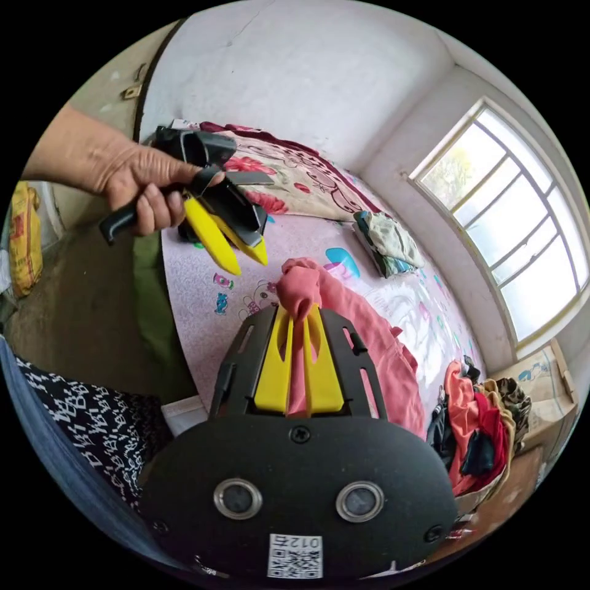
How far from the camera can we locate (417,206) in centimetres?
178.7

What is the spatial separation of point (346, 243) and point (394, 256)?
0.246 m

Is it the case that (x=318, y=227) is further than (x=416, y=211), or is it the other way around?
(x=416, y=211)

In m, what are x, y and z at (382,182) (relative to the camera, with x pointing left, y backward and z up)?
(-1.268, -1.990, 1.714)

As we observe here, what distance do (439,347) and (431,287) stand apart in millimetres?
638

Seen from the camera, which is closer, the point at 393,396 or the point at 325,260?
the point at 393,396

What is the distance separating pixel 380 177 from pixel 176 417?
304.0cm

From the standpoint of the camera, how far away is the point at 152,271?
1.000 ft

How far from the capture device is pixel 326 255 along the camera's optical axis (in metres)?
0.623

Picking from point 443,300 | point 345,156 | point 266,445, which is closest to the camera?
point 266,445

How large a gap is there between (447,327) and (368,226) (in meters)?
1.006

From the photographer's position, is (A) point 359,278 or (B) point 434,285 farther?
(B) point 434,285

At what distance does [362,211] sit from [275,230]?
0.551 metres

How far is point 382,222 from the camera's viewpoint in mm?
809

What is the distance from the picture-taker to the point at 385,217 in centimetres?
85.4

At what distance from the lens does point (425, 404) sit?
1.641 feet

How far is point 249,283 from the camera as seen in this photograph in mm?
408

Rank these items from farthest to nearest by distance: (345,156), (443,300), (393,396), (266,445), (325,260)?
(345,156), (443,300), (325,260), (393,396), (266,445)

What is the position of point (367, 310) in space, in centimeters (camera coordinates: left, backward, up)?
(-19.3, -44.3, -2.9)

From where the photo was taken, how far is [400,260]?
0.766m

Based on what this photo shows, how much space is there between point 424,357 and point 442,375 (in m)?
0.232

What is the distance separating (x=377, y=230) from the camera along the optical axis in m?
0.758

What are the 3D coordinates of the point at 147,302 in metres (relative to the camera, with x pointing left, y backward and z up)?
(0.301, -0.275, -0.004)
